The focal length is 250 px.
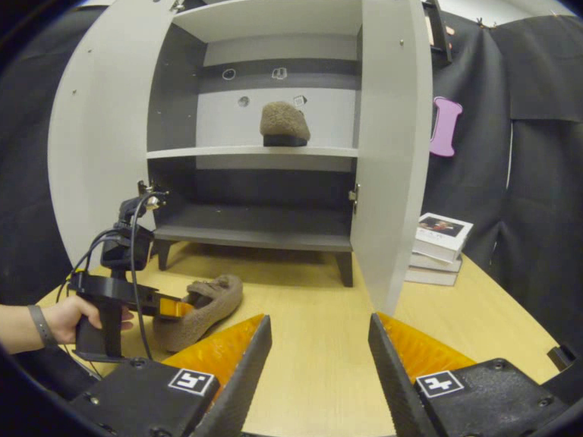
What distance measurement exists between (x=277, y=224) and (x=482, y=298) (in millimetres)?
557

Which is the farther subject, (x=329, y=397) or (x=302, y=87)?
(x=302, y=87)

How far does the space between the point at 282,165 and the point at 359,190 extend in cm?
37.1

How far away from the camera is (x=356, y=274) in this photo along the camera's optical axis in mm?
565

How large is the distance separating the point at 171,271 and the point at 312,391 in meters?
0.471

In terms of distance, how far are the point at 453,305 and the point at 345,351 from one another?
29.6 centimetres

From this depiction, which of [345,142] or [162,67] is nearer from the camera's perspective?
[162,67]

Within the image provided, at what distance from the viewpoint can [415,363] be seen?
0.257 feet

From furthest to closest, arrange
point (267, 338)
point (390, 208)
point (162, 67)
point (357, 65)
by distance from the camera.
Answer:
point (357, 65) > point (162, 67) > point (390, 208) > point (267, 338)

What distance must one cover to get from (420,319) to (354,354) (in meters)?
0.184

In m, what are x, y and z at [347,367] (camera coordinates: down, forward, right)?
(0.257, 0.297, 0.077)

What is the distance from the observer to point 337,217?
630 millimetres

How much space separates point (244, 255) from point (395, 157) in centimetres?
53.6

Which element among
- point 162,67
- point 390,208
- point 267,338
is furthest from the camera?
point 162,67

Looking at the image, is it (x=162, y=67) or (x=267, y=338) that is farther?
(x=162, y=67)

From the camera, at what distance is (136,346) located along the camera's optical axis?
30.6 cm

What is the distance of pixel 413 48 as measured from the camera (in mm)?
143

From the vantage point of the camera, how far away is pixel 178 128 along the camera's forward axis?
0.595 metres

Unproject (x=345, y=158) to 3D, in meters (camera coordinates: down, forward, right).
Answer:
(-0.201, 0.688, 0.157)

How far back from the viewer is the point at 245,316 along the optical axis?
1.377 feet

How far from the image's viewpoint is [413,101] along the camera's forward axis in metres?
0.166

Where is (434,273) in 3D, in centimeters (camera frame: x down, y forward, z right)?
(15.6, 51.5, 35.2)

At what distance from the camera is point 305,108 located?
2.121ft
